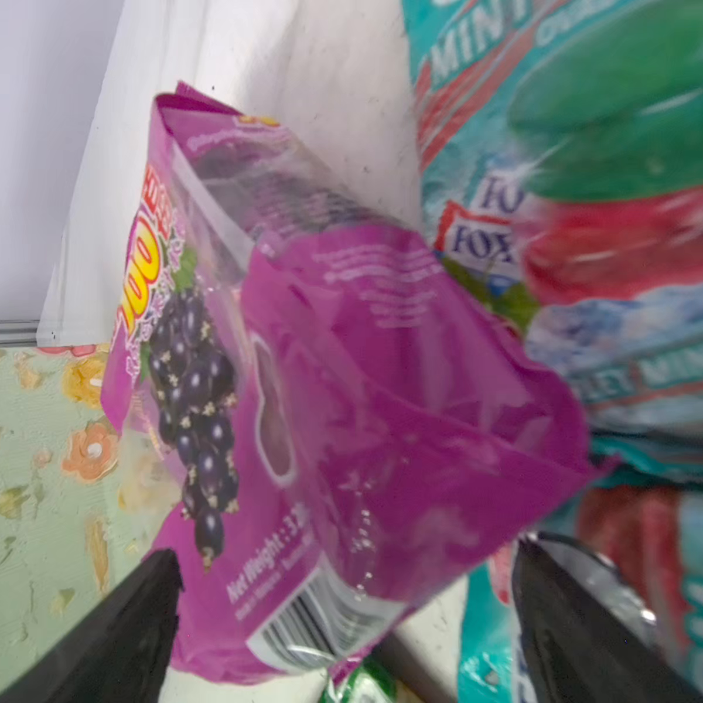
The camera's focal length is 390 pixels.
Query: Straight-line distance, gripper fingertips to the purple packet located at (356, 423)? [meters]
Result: approximately 0.042 meters
